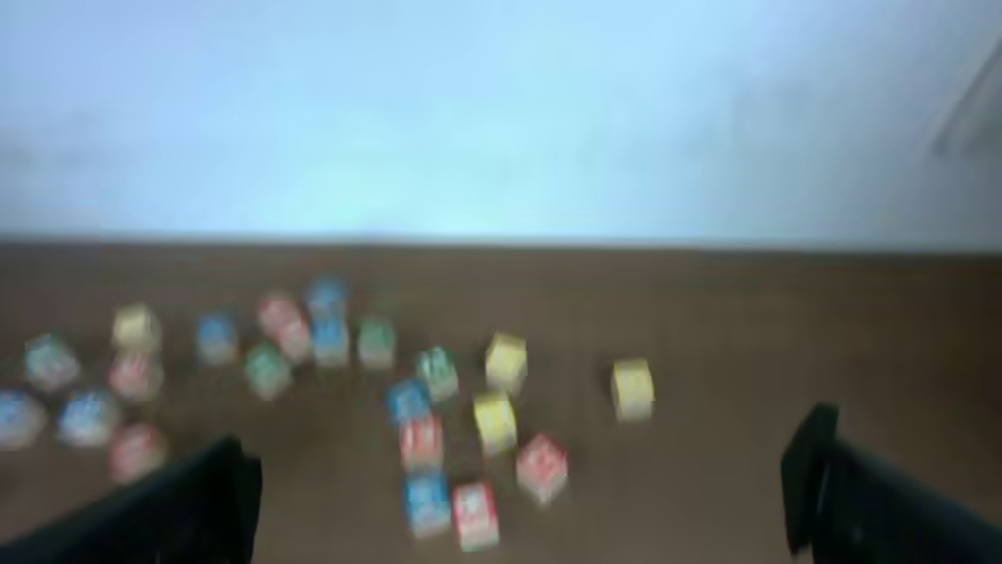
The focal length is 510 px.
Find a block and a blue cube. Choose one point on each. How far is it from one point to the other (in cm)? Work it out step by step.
Block: pixel (506, 353), depth: about 47.0 cm
Blue cube: pixel (426, 491), depth: about 39.0 cm
Offset across the image: about 11.4 cm
Depth offset = 47.0 - 39.0 = 8.0 cm
Total distance = sqrt(offset across the image^2 + depth offset^2) = sqrt(11.4^2 + 8.0^2) = 13.9 cm
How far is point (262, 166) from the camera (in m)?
0.57
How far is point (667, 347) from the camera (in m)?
0.50
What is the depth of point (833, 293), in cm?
53.3
